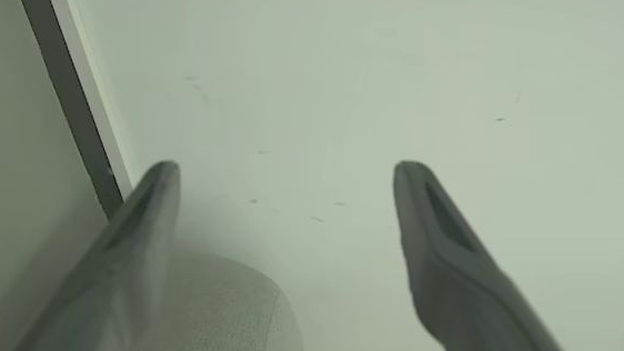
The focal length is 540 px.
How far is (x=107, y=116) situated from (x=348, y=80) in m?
0.34

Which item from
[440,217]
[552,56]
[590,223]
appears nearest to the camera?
[440,217]

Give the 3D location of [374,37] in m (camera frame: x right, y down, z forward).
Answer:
(0.076, -0.165, 0.642)

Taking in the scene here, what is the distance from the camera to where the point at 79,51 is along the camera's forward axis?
674 millimetres

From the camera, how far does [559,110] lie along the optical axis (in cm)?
67.6

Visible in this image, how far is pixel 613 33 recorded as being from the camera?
61.5 centimetres

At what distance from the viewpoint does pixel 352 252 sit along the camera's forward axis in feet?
2.78

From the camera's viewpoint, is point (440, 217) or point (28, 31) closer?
point (440, 217)

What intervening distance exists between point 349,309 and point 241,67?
46.6cm

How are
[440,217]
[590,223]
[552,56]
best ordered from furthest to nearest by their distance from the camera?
[590,223]
[552,56]
[440,217]

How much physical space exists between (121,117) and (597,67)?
2.008ft

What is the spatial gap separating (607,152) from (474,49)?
9.15 inches

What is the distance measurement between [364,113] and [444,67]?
0.379ft

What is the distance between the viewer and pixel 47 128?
0.73 metres

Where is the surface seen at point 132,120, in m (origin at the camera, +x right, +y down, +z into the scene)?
(-0.250, -0.077, 0.741)

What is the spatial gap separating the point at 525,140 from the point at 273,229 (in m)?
0.38

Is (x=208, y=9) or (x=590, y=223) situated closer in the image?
(x=208, y=9)

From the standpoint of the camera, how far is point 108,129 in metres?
0.74

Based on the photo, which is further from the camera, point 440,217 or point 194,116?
point 194,116

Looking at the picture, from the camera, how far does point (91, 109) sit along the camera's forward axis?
0.72 metres

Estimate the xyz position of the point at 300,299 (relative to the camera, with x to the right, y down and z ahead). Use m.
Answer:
(-0.018, 0.209, 0.916)

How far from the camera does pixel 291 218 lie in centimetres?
81.8

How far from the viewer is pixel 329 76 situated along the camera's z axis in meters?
0.68
